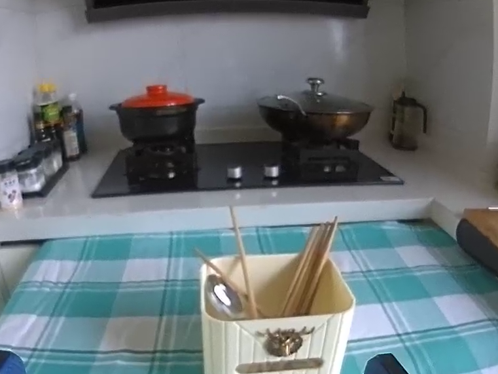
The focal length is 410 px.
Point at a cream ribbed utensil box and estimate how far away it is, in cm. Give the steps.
Pixel: (273, 357)
Opposite edges: (202, 331), (351, 323)
Span in pixels = sqrt((351 - 202)^2 + (331 - 323)^2) = 149 px
True span ≈ 15.4 cm
Distance = focal length * true span / span in pixels = 410 * 15.4 / 149 = 42.4 cm
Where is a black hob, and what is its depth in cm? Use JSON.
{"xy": [142, 168], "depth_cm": 101.3}
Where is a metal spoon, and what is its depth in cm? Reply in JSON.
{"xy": [219, 293], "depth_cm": 47.8}
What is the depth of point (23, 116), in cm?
109.0
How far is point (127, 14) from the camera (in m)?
1.070
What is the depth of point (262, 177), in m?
0.954
